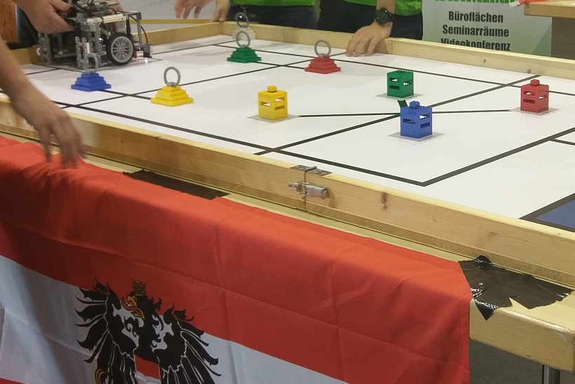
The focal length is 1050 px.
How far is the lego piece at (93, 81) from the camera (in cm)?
271.8
